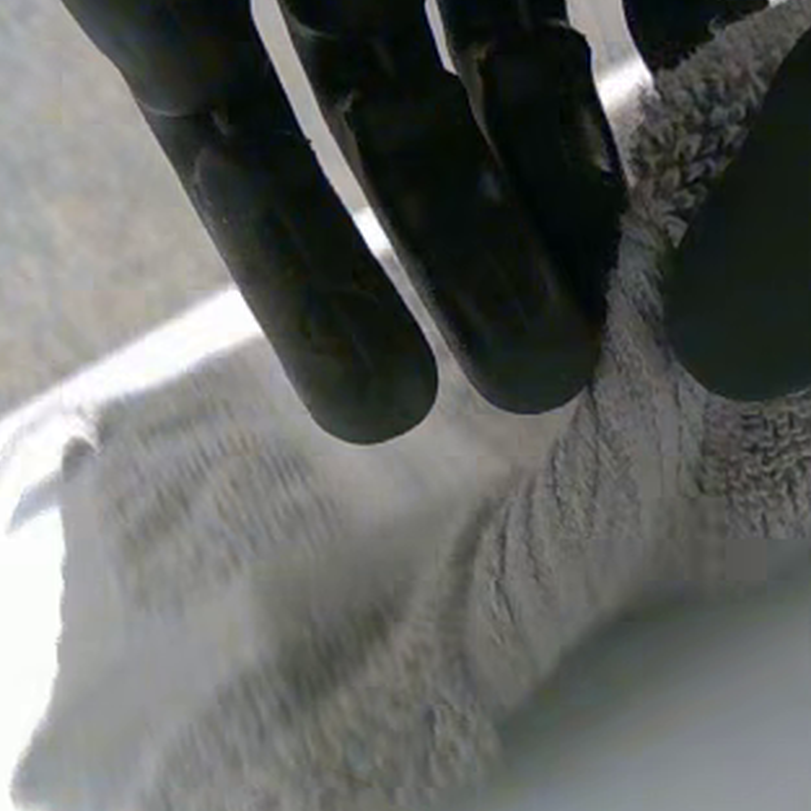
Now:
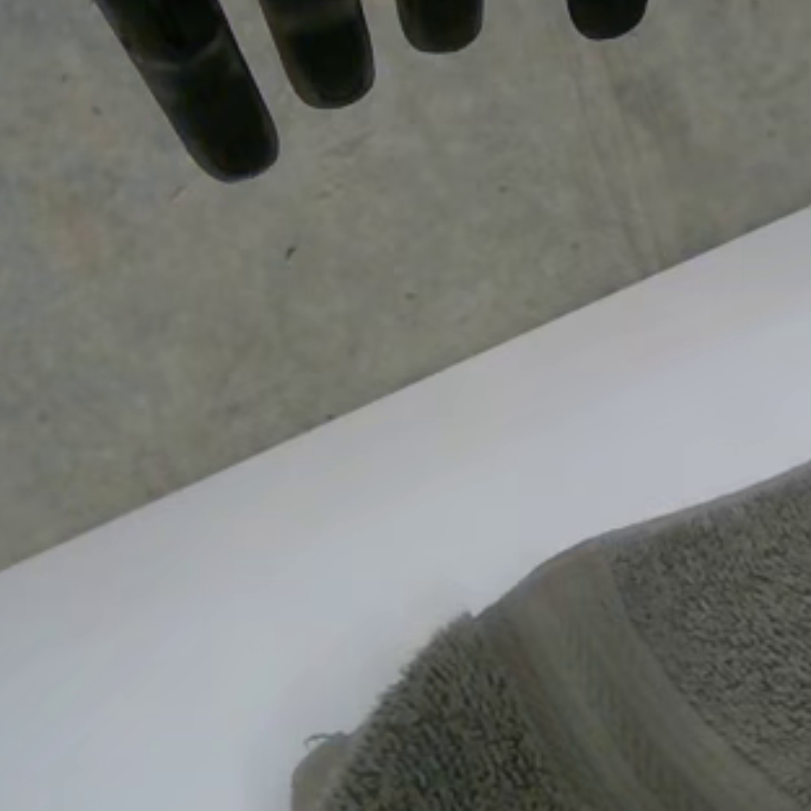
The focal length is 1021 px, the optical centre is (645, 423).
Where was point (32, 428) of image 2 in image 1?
out of view
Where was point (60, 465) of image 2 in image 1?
out of view
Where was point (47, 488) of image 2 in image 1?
out of view
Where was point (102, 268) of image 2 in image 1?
out of view
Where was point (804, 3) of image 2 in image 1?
out of view
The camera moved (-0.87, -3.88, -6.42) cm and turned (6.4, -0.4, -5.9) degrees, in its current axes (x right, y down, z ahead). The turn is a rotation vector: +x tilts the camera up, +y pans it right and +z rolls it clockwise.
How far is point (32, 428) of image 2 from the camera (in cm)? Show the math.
Same point in image 1: out of view, so can't triangulate
Estimated depth ≈ 54.5 cm
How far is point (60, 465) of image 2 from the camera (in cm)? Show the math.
Same point in image 1: out of view, so can't triangulate
Estimated depth ≈ 55.5 cm
